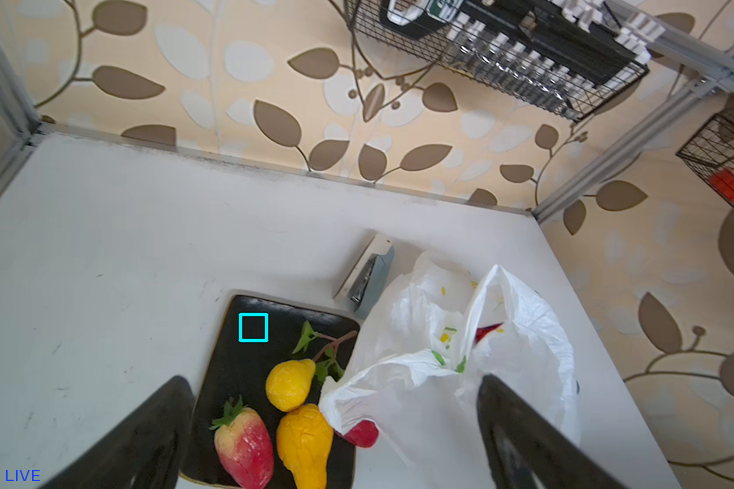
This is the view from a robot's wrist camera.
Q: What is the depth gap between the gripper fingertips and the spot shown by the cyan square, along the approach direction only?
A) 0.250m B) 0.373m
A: A
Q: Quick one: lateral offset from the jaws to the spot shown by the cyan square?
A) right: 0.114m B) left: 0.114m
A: B
